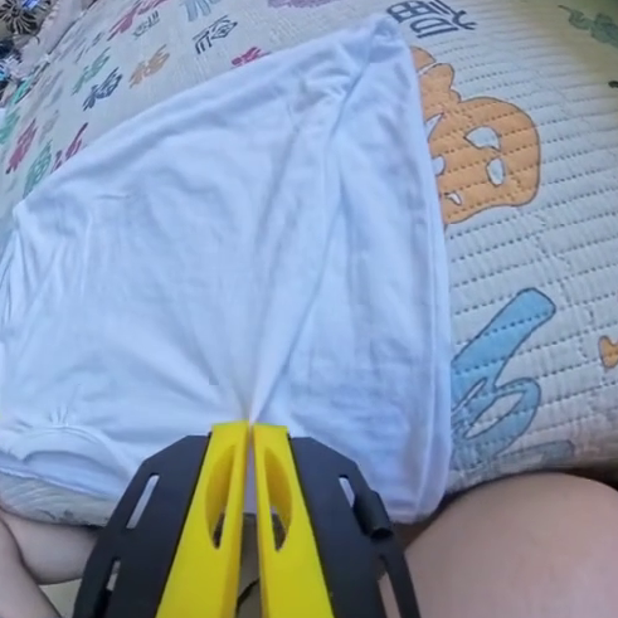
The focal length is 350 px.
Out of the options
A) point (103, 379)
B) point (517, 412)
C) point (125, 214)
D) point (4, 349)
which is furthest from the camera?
point (4, 349)

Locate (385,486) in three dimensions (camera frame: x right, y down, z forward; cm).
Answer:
(4.9, 10.2, 19.2)

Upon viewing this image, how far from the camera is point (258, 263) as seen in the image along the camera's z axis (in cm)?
25.5

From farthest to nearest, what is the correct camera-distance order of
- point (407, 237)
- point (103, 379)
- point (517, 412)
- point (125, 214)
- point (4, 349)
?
point (4, 349)
point (125, 214)
point (103, 379)
point (407, 237)
point (517, 412)

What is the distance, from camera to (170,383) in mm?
256

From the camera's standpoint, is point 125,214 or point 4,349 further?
point 4,349

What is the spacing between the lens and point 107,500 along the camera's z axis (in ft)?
0.951

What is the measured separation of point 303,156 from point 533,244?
16.4 centimetres

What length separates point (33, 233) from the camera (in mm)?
432

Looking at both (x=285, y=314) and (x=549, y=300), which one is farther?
(x=285, y=314)

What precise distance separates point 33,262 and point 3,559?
1.478ft

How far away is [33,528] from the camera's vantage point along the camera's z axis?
1.290ft

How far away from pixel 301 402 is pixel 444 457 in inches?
3.62

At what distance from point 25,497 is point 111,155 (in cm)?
47.4

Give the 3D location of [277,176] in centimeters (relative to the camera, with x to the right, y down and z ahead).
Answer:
(-2.1, -10.2, 27.4)

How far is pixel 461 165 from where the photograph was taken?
0.228 metres

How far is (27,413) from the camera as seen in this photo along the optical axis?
326 mm

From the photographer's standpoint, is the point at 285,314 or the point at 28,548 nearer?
the point at 285,314

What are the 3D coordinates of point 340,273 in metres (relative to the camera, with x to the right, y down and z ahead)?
(0.020, -0.022, 0.230)

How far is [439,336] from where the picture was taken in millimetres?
196

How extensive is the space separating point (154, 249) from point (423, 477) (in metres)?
0.281

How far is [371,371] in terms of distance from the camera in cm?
20.2

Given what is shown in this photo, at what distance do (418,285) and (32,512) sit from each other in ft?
1.957
